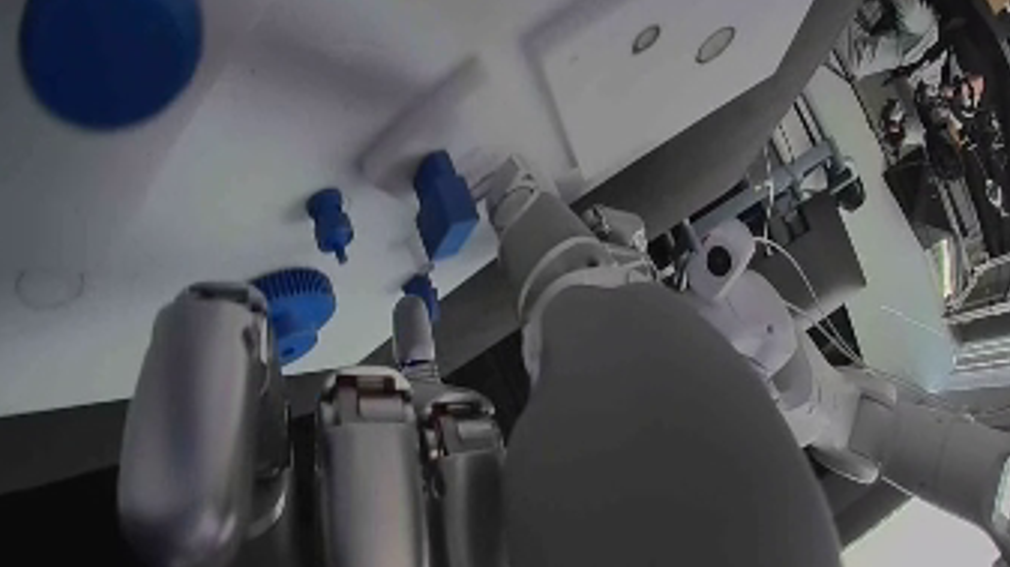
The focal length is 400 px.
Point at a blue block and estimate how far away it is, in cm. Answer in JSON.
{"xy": [448, 211], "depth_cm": 12.7}
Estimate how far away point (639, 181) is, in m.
0.337
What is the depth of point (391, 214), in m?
0.170
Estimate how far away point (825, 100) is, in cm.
214.1
